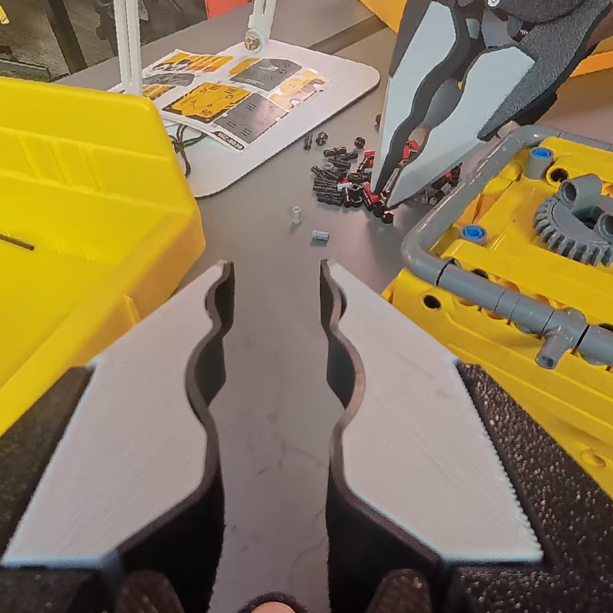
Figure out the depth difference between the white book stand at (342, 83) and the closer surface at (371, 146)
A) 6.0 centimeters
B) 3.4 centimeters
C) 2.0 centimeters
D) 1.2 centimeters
A)
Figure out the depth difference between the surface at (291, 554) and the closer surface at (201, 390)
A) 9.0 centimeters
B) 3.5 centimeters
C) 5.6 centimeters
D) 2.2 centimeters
A)
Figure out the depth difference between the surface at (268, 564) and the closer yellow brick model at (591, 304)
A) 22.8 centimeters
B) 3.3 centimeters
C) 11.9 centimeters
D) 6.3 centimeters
D)
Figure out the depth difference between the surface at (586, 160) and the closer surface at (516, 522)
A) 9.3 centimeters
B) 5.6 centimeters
A)
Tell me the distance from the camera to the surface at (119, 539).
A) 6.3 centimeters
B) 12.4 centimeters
A)
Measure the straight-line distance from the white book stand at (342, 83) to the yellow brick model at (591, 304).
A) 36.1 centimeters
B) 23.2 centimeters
A)
